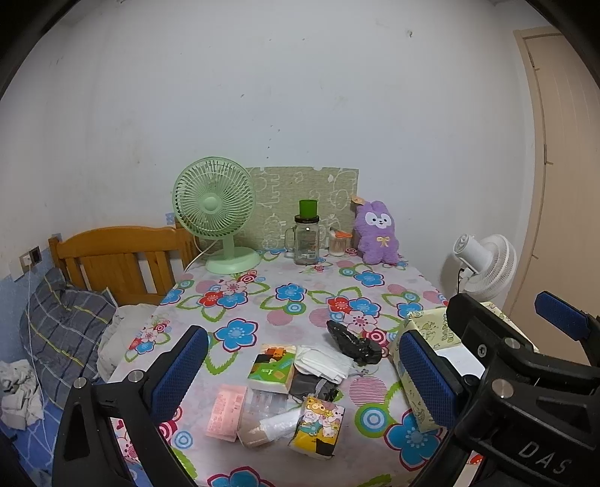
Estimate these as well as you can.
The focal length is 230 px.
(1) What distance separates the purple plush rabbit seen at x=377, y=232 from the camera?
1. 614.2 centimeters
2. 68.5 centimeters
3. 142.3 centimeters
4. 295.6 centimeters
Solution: 2.
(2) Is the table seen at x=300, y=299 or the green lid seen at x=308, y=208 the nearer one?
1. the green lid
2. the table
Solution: 2.
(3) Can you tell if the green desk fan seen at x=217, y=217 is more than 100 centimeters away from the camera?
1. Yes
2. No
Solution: 2.
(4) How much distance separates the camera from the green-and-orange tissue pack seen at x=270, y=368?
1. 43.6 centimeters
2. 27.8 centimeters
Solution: 2.
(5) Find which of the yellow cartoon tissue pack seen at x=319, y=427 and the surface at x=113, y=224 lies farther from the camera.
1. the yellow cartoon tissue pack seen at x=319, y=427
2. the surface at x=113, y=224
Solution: 2.
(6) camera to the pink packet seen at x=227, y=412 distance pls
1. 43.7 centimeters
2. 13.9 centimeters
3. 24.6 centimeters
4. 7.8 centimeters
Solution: 3.
